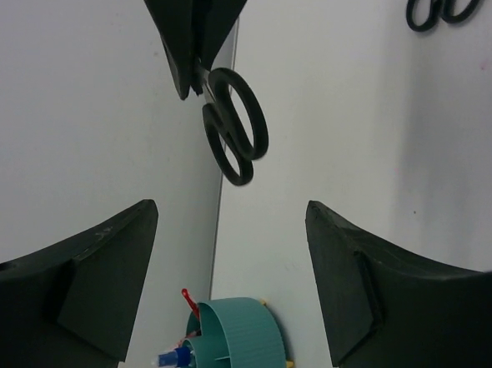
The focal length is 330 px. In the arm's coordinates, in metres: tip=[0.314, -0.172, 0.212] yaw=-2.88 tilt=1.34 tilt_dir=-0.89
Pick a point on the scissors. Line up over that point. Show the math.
Scissors: at (443, 2)
Spot straight below the gripper: (472, 219)
Offset right in the picture ≈ 0.007 m (as if seen from straight overhead; perspective puts the point's pixel left of the landing spot)
Offset up in the picture ≈ 0.186 m
Picture right, in the arm's axes = (cos(yaw), sin(yaw)) = (cos(-2.88), sin(-2.88)) = (-0.966, -0.259)
Picture up, in the arm's axes = (-sin(yaw), cos(yaw)) = (0.259, -0.966)
Move = offset right × picture right + offset up × picture up = 0.007 × (-0.966, -0.259) + 0.186 × (0.259, -0.966) = (0.041, -0.181) m
New position = tip + move = (0.314, -0.172) + (0.041, -0.181) = (0.355, -0.353) m
Distance to move = √(0.041² + (-0.181)²) = 0.186 m
Already lined up (within 0.02 m)? 0.186 ≥ 0.02, so no
